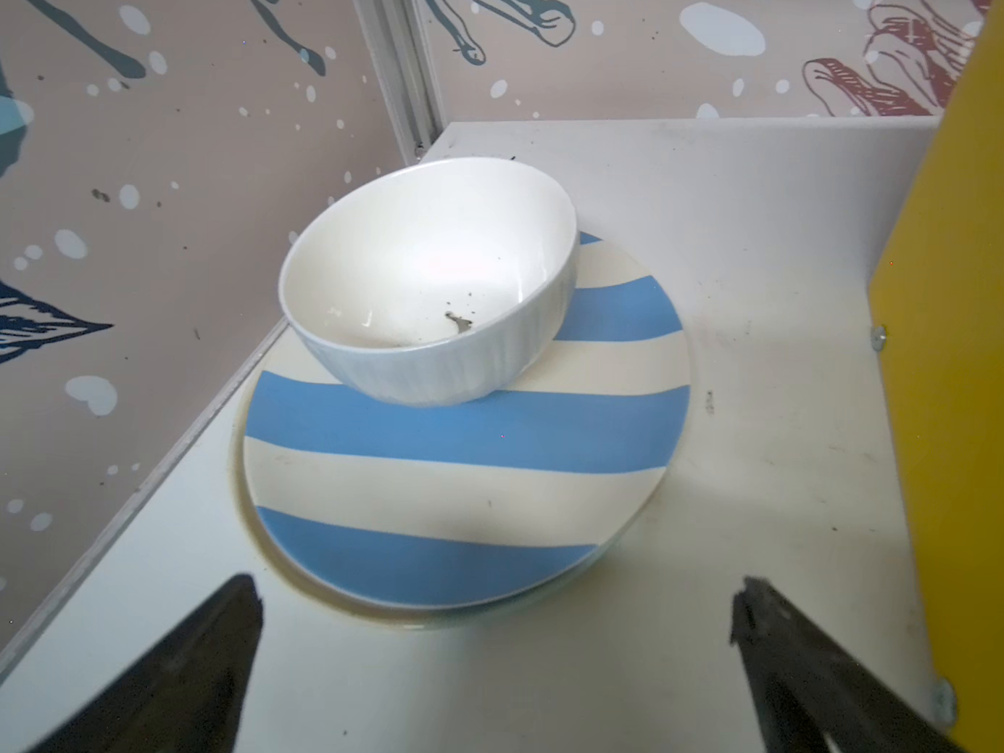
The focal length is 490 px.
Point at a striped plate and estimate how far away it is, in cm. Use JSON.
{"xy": [440, 508], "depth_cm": 18.8}
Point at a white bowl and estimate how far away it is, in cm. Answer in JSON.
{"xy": [445, 248], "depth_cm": 24.6}
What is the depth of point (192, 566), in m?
0.205
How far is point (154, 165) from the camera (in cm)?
28.7
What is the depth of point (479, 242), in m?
0.242
